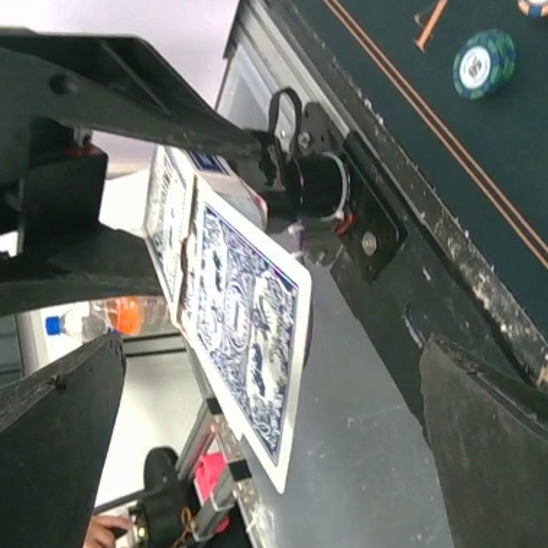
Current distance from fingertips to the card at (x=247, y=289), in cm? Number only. 2.5
